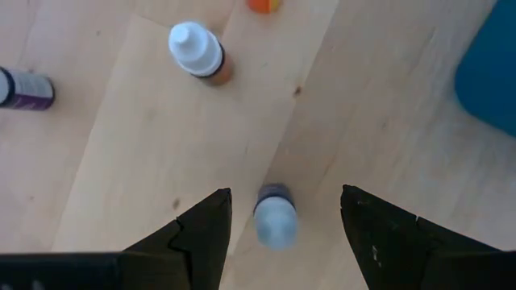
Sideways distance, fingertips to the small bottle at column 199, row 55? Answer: Left: 0.031m.
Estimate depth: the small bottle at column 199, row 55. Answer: 0.090m.
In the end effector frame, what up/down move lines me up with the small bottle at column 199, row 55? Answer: Up: 0.055m.
